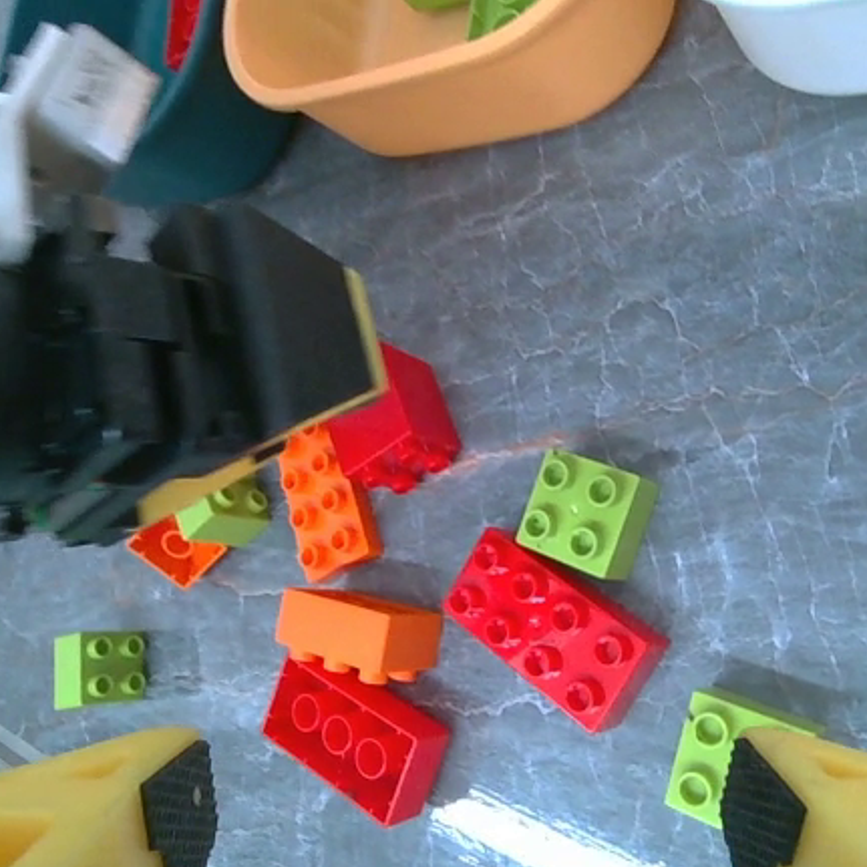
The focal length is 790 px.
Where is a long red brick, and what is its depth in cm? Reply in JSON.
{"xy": [556, 626], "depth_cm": 22.8}
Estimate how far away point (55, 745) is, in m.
0.385
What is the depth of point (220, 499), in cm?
30.7
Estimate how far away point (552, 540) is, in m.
0.236
